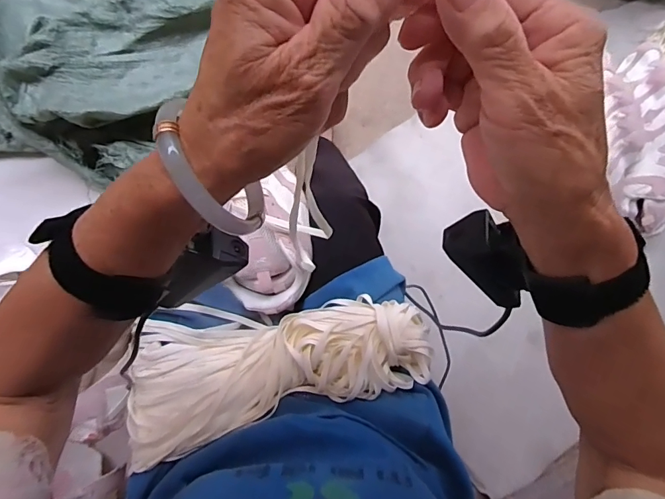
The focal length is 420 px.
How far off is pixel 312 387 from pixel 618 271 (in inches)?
15.02

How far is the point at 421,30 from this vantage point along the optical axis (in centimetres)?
18.8

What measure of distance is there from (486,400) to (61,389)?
0.83 m

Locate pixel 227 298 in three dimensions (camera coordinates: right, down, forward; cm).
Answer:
(-13.2, 6.2, 53.5)

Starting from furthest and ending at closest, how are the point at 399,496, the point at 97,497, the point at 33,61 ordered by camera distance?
the point at 33,61, the point at 97,497, the point at 399,496

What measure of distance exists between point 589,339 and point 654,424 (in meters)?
0.07

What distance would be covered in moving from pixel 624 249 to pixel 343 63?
0.15m

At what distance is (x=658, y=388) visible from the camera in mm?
234

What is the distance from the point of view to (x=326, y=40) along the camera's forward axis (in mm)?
149

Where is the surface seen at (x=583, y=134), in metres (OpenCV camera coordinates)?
(0.100, -0.046, 0.169)

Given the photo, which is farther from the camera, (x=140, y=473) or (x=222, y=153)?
(x=140, y=473)

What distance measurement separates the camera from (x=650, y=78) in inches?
36.94

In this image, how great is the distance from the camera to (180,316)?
0.51 meters

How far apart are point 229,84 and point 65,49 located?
930 millimetres

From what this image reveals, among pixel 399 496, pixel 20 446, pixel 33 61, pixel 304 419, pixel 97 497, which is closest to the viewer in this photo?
pixel 20 446

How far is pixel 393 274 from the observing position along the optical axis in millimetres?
572

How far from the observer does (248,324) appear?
0.55m

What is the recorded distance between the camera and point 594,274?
0.20m

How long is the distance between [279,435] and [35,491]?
0.25 metres

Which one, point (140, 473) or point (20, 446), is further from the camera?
point (140, 473)

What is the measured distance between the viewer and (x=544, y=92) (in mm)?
161

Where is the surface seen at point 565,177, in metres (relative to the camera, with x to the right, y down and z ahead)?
(0.094, -0.029, 0.172)
